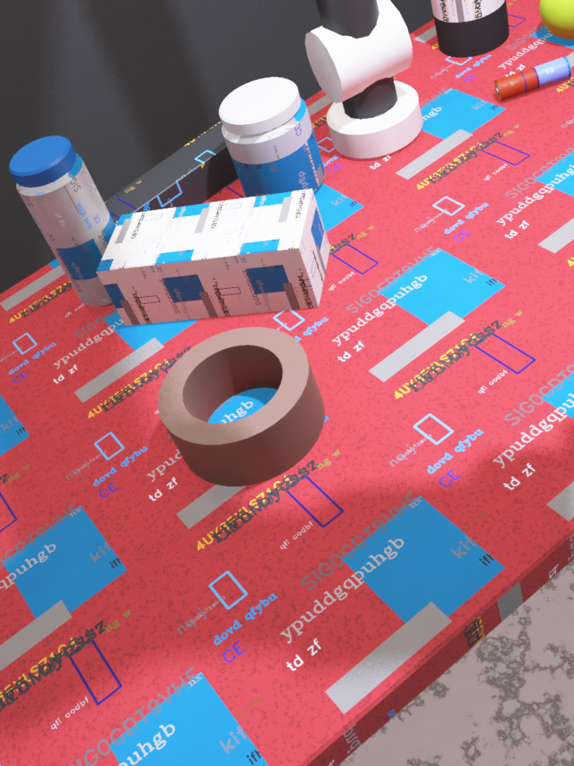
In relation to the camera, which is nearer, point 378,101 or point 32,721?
point 32,721

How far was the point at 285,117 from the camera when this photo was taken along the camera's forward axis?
81.9 cm

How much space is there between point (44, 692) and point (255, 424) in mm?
219

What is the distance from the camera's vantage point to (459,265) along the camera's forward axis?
29.78 inches

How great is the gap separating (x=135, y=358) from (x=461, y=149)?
363mm

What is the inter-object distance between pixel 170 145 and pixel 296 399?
74.1 cm

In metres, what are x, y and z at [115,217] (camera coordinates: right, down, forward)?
(-0.164, -0.158, 0.879)

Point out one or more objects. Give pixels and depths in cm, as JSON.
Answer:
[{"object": "battery", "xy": [532, 78], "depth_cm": 88.6}, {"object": "box", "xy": [217, 259], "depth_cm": 74.6}]

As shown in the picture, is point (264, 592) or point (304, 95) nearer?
point (264, 592)

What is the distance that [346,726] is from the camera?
0.519 meters

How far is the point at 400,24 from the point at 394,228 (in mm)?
188

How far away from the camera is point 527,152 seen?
0.835 meters

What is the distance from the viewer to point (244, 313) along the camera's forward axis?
0.787 metres

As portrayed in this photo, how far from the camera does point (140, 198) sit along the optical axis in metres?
0.890

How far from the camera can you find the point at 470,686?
53.61 inches

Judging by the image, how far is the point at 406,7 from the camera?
1388 millimetres

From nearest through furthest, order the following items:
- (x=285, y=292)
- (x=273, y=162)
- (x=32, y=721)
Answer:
(x=32, y=721) < (x=285, y=292) < (x=273, y=162)

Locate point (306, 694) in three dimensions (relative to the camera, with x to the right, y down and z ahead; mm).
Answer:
(12, 182, 538)
